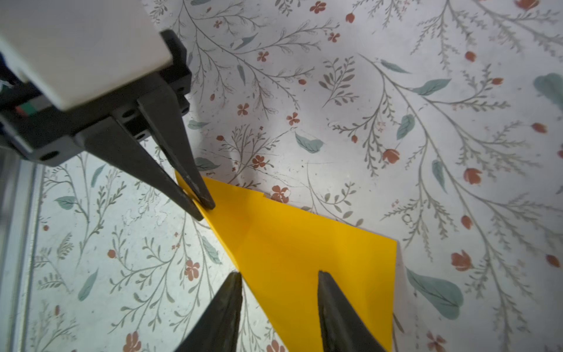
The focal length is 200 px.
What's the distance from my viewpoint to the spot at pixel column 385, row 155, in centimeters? The camera is 15.7 cm from the spot at pixel column 385, row 155.
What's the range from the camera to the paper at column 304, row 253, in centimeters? Its depth is about 14.3 cm.
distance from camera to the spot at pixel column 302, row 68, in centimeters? Depth: 19.8 cm.
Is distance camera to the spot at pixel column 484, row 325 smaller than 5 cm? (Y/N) N.
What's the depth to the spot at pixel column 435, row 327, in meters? About 0.122 m from the camera.
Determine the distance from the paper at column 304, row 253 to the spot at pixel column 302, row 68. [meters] 0.162 m or so.
